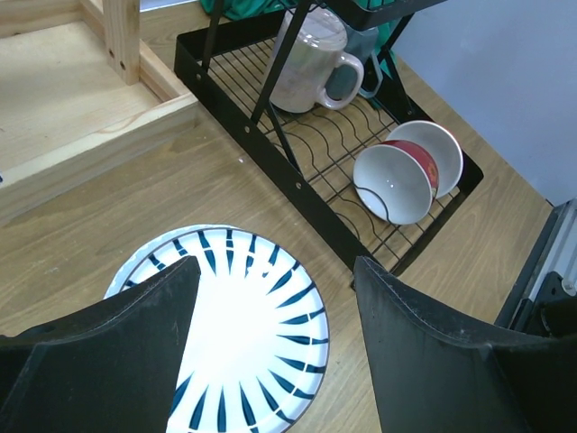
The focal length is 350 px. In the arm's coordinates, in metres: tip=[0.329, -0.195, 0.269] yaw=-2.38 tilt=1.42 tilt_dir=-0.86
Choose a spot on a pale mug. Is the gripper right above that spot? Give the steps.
Pale mug: at (317, 51)
Going straight down, the gripper lands at: (207, 354)
Offset right in the image: about 0.079 m
Offset up in the image: about 0.342 m
Image right, in the arm's axes = (cos(yaw), sin(yaw)) = (cos(-2.38), sin(-2.38)) = (-0.724, -0.690)
Image up, in the arm's axes = (-sin(yaw), cos(yaw)) = (0.690, -0.724)
Move = offset right * image right + offset up * image up = 0.079 * (-0.724, -0.690) + 0.342 * (0.690, -0.724) = (0.179, -0.302) m
New position = tip + move = (0.329, -0.195) + (0.179, -0.302) = (0.508, -0.497) m
Distance to move = sqrt(0.179^2 + (-0.302)^2) = 0.351 m
Lined up (within 0.02 m)? 0.351 >= 0.02, so no
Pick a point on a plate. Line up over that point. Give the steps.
Plate: at (253, 367)
Going straight down, the gripper lands at: (207, 354)
Offset right in the image: about 0.043 m
Offset up in the image: about -0.008 m
Image right, in the arm's axes = (cos(yaw), sin(yaw)) = (cos(-2.38), sin(-2.38)) = (-0.724, -0.690)
Image up, in the arm's axes = (-sin(yaw), cos(yaw)) = (0.690, -0.724)
Move = offset right * image right + offset up * image up = 0.043 * (-0.724, -0.690) + (-0.008) * (0.690, -0.724) = (-0.037, -0.024) m
New position = tip + move = (0.329, -0.195) + (-0.037, -0.024) = (0.292, -0.219) m
Distance to move = sqrt((-0.037)^2 + (-0.024)^2) = 0.044 m
Already lined up (within 0.02 m)? 0.044 >= 0.02, so no
